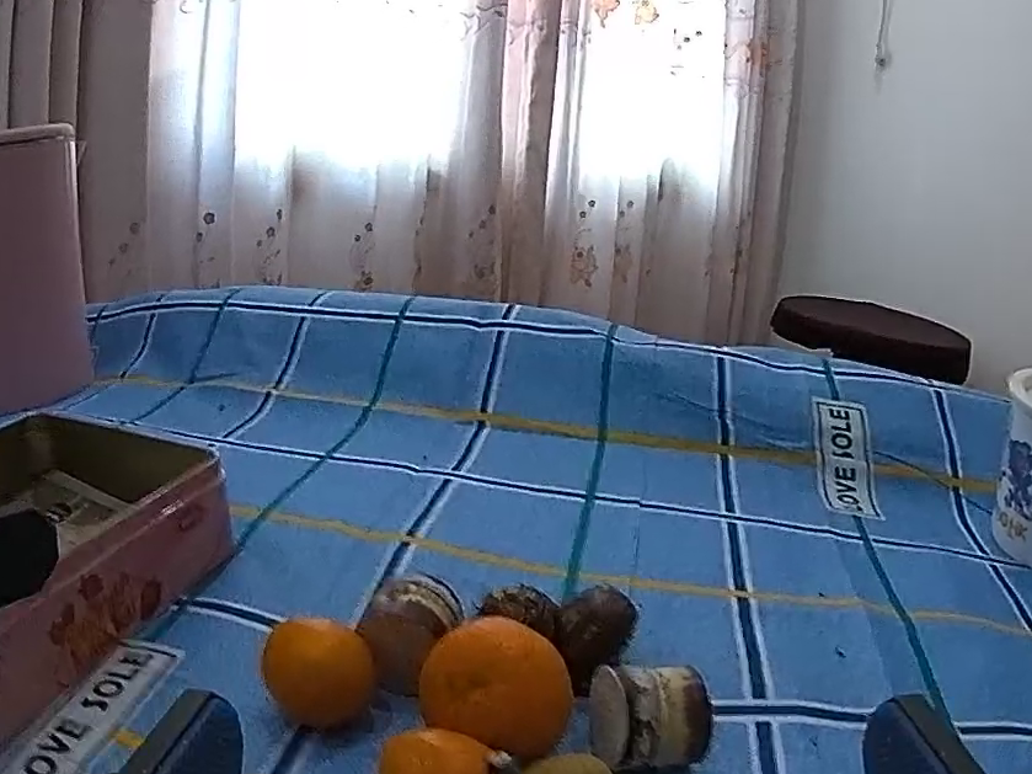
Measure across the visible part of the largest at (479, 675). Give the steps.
Physical span ~ 4.6 cm
Opposite edges: (428, 656), (572, 710)
Apparent span = sqrt((572 - 428)**2 + (710 - 656)**2) = 154 px
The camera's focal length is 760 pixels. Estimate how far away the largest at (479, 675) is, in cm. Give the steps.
Depth = focal length * physical span / apparent span = 760 * 4.6 / 154 = 22.7 cm
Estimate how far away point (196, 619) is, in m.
0.276
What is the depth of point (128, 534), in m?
0.257
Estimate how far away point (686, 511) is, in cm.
39.9
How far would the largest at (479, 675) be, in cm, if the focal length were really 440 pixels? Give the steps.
Depth = focal length * physical span / apparent span = 440 * 4.6 / 154 = 13.1 cm
